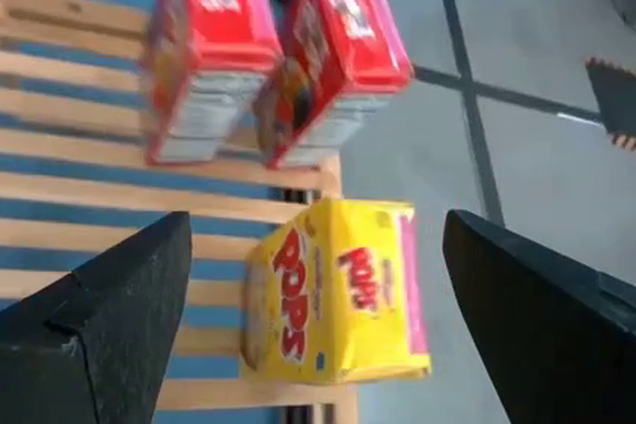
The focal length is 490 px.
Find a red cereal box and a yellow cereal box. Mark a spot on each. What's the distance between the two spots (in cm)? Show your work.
Red cereal box: pixel (341, 74), depth: about 24.8 cm
Yellow cereal box: pixel (335, 325), depth: about 18.5 cm
Offset across the image: about 10.5 cm
Depth offset = 24.8 - 18.5 = 6.3 cm
Distance = sqrt(offset across the image^2 + depth offset^2) = sqrt(10.5^2 + 6.3^2) = 12.2 cm
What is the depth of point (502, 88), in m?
2.160
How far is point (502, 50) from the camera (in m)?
2.282
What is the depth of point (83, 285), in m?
0.071
